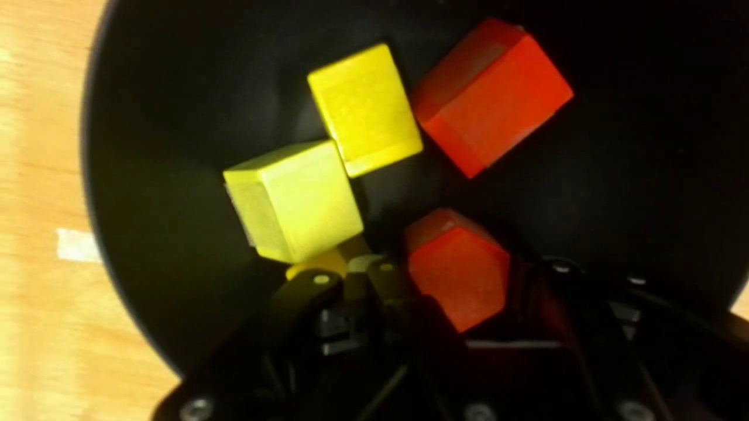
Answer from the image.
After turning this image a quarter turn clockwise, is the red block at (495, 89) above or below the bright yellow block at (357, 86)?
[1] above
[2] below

2

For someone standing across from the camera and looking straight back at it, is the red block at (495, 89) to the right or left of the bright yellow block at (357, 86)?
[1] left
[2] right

1

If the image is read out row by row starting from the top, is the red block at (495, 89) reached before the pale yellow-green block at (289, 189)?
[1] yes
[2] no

1

